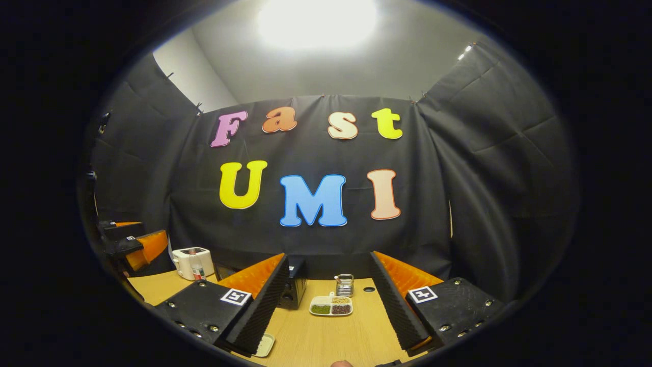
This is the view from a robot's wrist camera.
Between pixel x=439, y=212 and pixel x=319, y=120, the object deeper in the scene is pixel x=319, y=120.
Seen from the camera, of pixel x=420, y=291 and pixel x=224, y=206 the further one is pixel x=224, y=206.
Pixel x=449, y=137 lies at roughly 77.3 cm from the camera.
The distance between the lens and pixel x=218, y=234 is 78.7 cm.
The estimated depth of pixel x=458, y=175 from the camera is 72.4 cm.
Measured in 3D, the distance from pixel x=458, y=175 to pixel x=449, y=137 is 28.0 cm.
